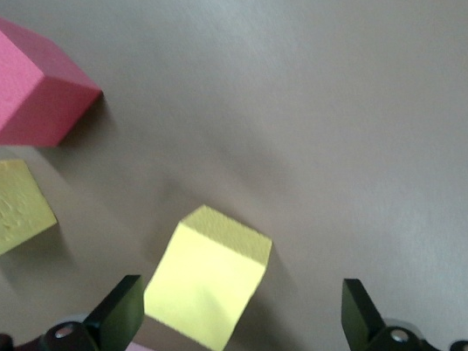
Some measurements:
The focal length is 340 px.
Is the closest approach of the TCP's axis to the yellow block at <208, 289> within 10 mm?
No
If we only count the gripper's forward direction, how far is the yellow block at <208, 289> from the fingertips?
40 mm
